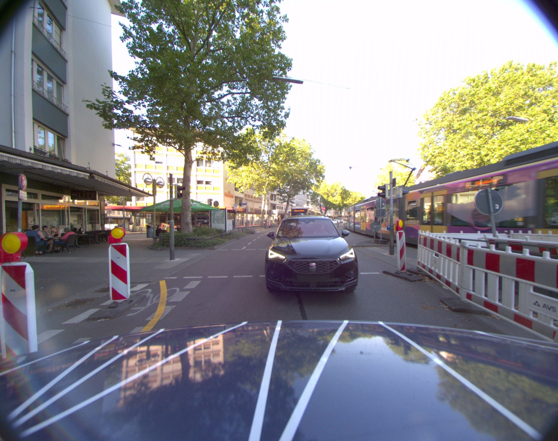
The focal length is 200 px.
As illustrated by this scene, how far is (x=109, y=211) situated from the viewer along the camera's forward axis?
78.7 ft

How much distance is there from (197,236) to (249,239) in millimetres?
4561

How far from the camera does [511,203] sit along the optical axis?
18.1 feet

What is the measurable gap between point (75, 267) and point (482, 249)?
11.8m

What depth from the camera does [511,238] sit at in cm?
525

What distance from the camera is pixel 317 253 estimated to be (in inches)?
145

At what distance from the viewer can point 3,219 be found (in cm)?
802

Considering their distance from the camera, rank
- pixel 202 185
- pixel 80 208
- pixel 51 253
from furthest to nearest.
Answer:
pixel 202 185, pixel 80 208, pixel 51 253

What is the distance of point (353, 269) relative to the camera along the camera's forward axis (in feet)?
11.4

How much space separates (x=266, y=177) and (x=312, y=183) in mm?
15351

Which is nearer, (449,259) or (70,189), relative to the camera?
(449,259)

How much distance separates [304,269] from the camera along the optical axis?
10.5 feet

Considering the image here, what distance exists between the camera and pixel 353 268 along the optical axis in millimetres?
3458

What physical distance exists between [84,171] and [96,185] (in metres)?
3.48

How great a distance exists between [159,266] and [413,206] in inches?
457

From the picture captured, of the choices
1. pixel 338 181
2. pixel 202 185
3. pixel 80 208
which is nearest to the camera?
pixel 80 208

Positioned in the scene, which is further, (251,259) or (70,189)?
(70,189)

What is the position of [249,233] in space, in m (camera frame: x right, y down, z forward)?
(-3.12, 1.14, 20.06)

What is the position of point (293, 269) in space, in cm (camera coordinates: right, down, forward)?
(23, 80, 338)

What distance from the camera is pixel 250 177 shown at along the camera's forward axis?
27.5 m

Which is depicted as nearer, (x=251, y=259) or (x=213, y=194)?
(x=251, y=259)

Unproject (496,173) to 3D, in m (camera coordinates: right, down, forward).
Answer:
(6.75, -1.55, 6.11)

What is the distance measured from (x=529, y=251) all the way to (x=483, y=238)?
1.84 meters
